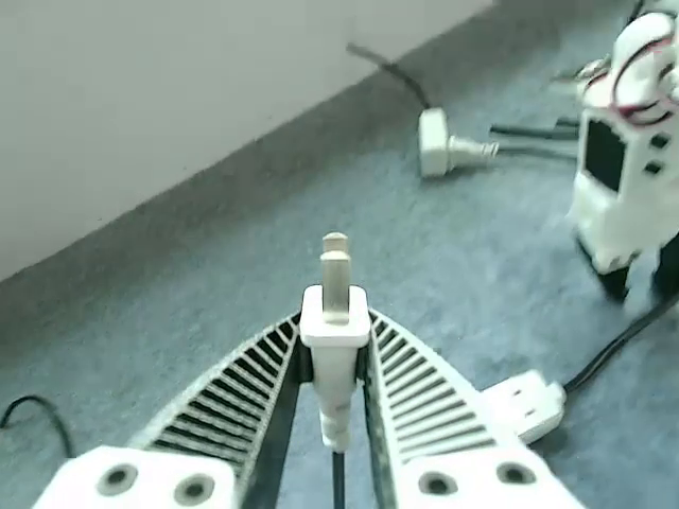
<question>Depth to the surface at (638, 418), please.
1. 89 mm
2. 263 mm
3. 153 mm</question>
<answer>2</answer>
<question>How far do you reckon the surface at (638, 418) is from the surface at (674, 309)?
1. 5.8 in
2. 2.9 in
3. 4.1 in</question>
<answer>2</answer>
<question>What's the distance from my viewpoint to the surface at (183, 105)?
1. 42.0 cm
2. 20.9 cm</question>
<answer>1</answer>
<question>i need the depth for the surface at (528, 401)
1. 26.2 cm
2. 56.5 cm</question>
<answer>1</answer>
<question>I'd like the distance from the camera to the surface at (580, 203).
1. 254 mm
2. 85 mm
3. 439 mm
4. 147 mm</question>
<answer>1</answer>
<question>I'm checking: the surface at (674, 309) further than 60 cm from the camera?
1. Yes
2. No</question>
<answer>2</answer>
